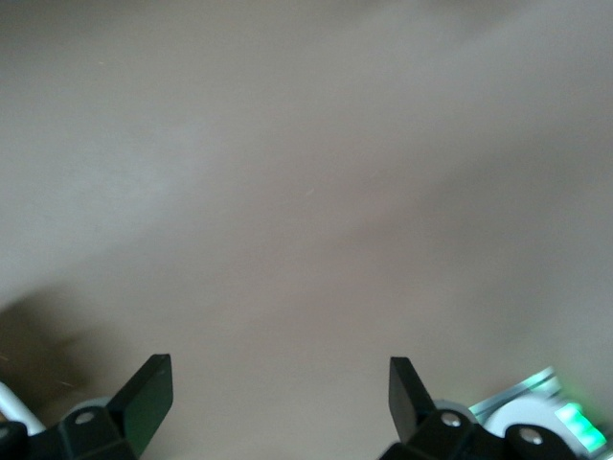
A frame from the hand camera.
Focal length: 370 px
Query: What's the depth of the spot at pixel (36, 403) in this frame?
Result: 0.598 metres
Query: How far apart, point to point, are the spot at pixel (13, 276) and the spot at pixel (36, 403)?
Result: 0.218 metres
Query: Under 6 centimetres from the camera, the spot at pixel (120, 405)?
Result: no
